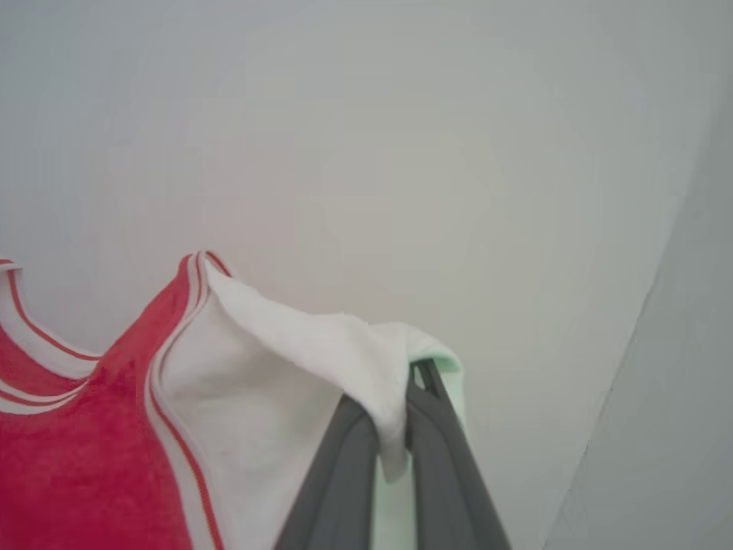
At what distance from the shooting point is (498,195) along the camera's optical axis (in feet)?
0.903

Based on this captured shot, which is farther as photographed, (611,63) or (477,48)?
(477,48)

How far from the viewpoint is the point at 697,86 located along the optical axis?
0.214 meters

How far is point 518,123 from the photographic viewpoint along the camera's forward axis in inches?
10.12

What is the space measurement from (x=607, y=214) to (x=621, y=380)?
11.1cm

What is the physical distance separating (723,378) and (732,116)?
173 millimetres

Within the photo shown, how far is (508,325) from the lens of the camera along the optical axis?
27.8 cm

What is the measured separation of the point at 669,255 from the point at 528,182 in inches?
3.94

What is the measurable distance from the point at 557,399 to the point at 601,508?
0.105 meters

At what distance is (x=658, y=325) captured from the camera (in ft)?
0.753

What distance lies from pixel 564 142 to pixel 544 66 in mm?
52

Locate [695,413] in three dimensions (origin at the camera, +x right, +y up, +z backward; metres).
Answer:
(0.240, -0.100, -0.245)

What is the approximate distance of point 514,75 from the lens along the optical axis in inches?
10.27

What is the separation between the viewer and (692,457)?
24.6cm

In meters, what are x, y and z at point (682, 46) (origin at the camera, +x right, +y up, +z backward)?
(0.193, 0.140, -0.219)

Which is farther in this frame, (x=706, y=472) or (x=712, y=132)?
(x=706, y=472)

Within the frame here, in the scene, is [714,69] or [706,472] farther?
[706,472]

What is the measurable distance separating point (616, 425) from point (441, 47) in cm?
29.4

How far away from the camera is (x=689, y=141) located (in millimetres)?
215

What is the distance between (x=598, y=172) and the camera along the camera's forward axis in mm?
231

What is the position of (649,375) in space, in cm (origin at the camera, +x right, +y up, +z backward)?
(19.4, -6.8, -23.8)
